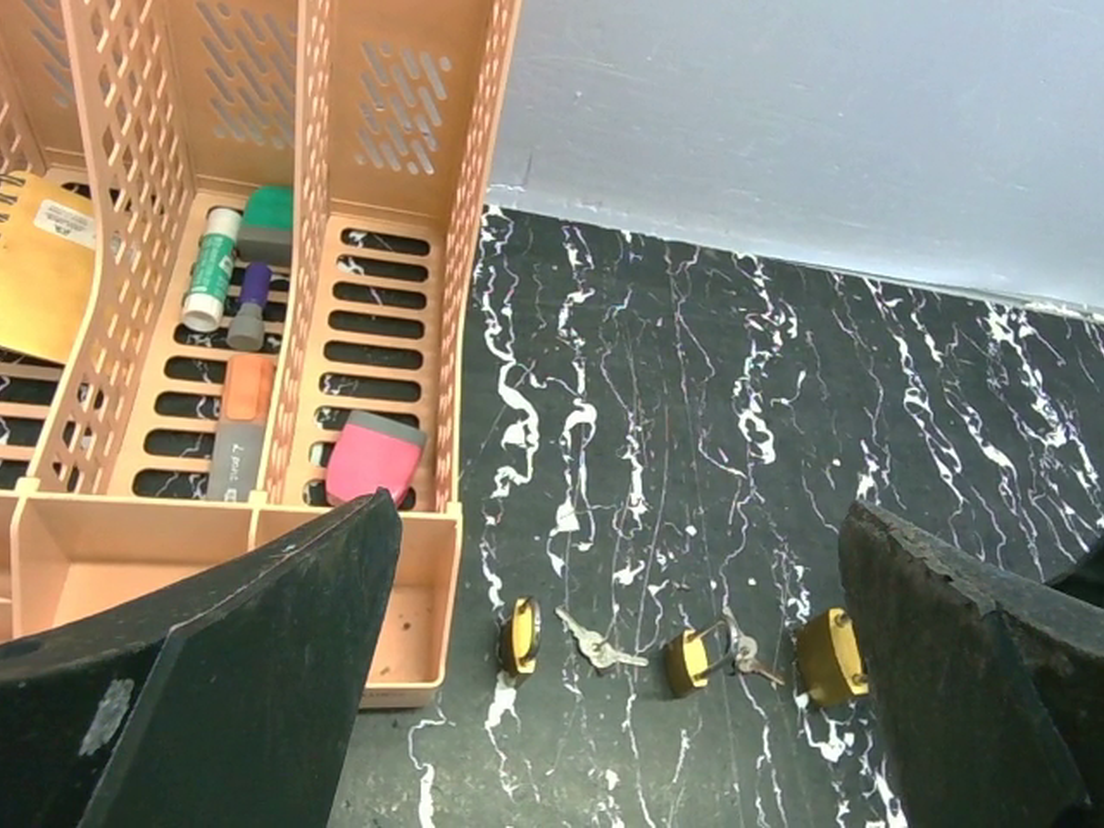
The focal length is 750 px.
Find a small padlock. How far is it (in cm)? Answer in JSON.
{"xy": [828, 656], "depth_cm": 41.5}
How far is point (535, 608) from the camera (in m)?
0.363
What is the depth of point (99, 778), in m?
0.066
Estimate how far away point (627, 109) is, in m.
0.528
